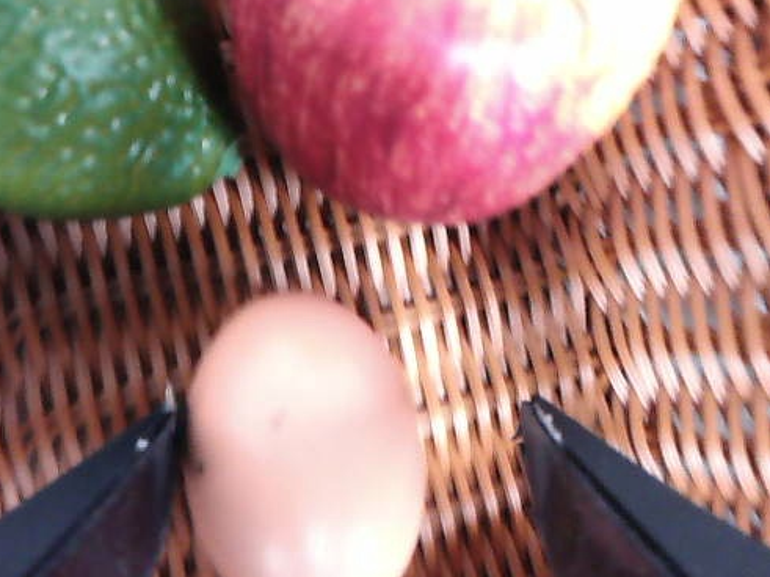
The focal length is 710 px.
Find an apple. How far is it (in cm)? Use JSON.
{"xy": [443, 32], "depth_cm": 9.0}
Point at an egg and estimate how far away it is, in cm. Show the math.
Location: (306, 479)
Edge pixels: (192, 460), (424, 460)
Span in pixels = 424 - 192 = 232 px
Real span ≈ 4.1 cm
Distance from the camera = focal length × real span / span in pixels = 710 × 4.1 / 232 = 12.5 cm
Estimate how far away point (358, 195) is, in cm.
11.9
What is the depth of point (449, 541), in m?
0.159
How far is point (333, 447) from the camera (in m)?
0.118
